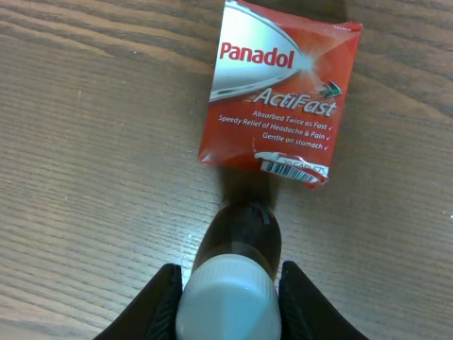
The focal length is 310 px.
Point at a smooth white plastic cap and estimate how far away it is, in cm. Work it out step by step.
Location: (228, 311)
Edge pixels: (182, 297), (276, 297)
Span in the image = 276 - 182 = 94 px
Physical span ≈ 2.5 cm
Depth = focal length · physical span / span in the image = 310 · 2.5 / 94 = 8.2 cm
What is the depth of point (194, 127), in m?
0.193
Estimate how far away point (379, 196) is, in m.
0.184
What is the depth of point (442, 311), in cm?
18.4
